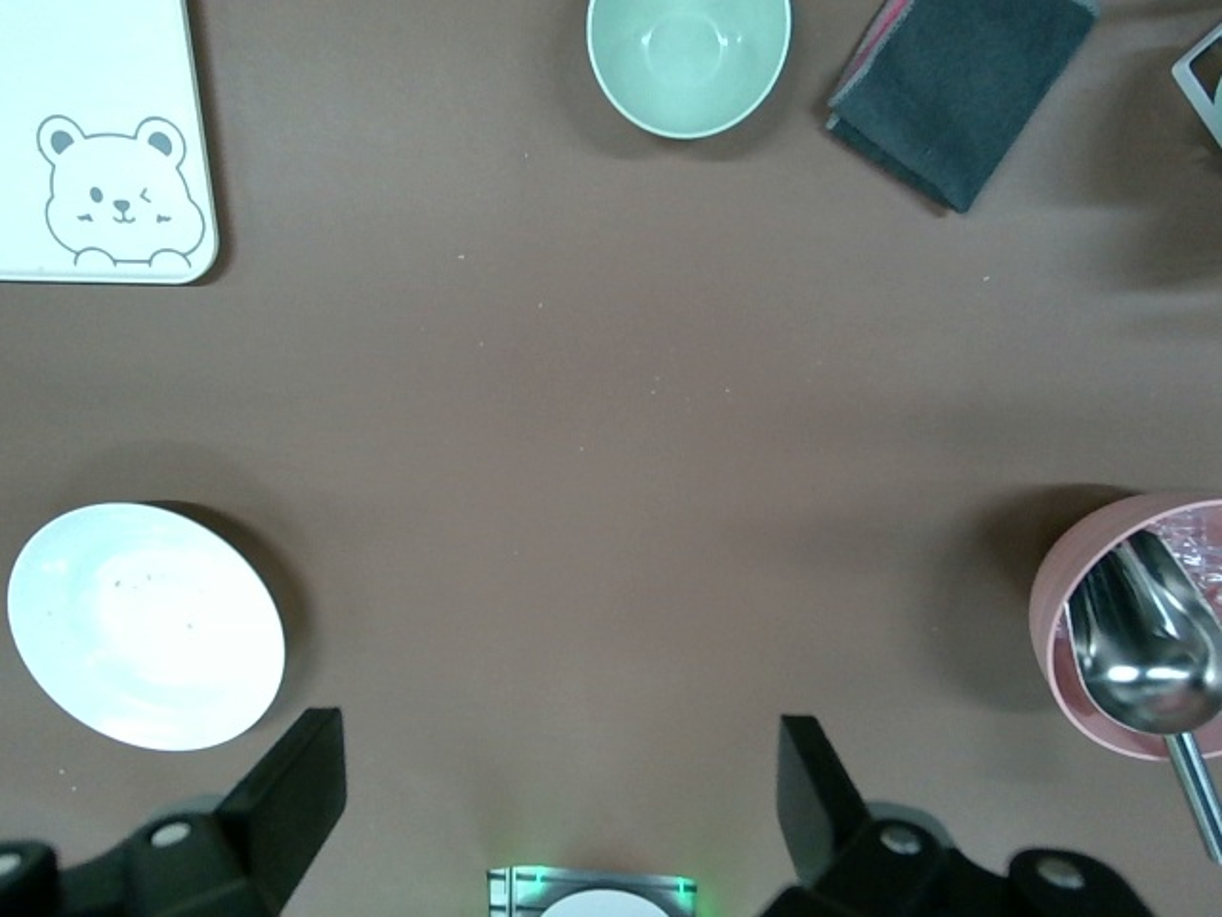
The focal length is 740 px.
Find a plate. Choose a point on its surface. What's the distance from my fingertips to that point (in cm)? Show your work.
Where the fingertips would meet: at (567, 730), depth ≈ 16.4 cm
Plate: at (146, 625), depth ≈ 62.2 cm
Forward = object depth - fingertip depth = 62.2 - 16.4 = 45.8 cm
Right of the fingertips ≈ -38.8 cm
Down from the fingertips ≈ 8.0 cm
Straight-line distance = √(forward² + right² + down²) = √(45.8² + (-38.8)² + 8.0²) = 60.6 cm
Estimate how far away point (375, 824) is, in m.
0.69
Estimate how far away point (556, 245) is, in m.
0.53
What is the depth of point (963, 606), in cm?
59.4
